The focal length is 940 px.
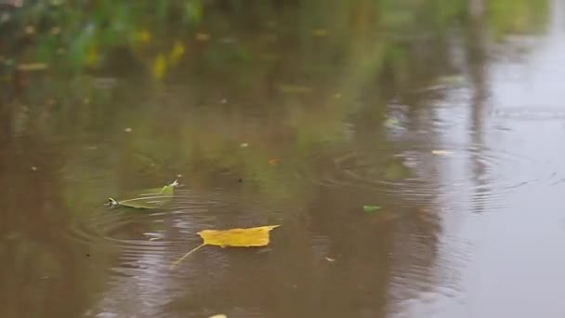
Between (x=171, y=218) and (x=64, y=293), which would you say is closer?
(x=64, y=293)

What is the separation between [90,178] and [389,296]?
1404mm

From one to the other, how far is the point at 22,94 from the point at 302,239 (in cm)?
242

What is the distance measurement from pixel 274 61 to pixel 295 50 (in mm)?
363

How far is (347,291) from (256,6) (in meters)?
5.17

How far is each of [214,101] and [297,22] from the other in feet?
7.73

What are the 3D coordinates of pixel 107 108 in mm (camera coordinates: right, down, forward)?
(-824, -238, 4410)

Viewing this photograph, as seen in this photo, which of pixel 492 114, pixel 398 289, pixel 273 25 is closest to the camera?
pixel 398 289

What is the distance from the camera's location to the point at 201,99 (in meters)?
4.52

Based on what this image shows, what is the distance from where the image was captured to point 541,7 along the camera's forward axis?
7402 millimetres

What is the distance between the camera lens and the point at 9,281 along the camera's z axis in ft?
8.70

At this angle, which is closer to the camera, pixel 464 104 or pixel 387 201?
pixel 387 201

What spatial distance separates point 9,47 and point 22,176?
2504mm

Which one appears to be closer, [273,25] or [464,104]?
[464,104]

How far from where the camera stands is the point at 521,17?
695 cm

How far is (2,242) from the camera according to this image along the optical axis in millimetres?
2918

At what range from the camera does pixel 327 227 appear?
2943 millimetres

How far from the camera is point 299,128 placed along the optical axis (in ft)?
13.1

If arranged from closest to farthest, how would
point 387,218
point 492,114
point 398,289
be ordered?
1. point 398,289
2. point 387,218
3. point 492,114

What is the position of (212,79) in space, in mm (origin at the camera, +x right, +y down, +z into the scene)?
(-371, -420, 4957)

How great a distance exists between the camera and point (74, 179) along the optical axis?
3439 millimetres

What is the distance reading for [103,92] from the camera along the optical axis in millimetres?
4715

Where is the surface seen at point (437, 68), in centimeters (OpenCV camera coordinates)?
(85, -50, 516)
